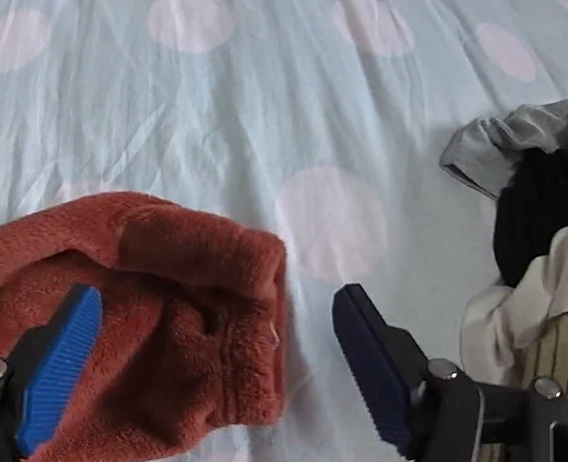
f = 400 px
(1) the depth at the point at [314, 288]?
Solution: 9 in
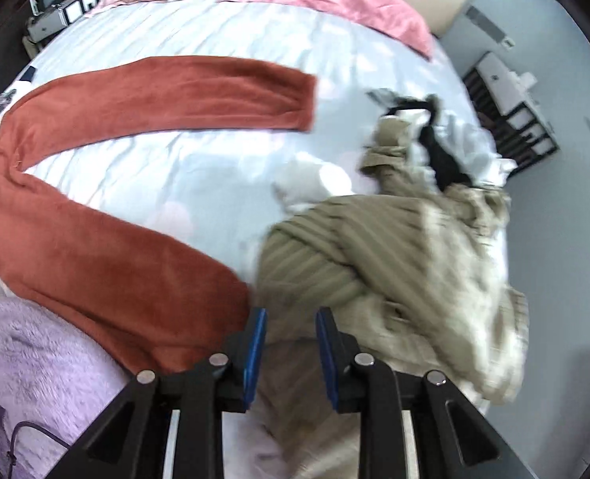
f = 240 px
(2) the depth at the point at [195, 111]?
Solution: 12 in
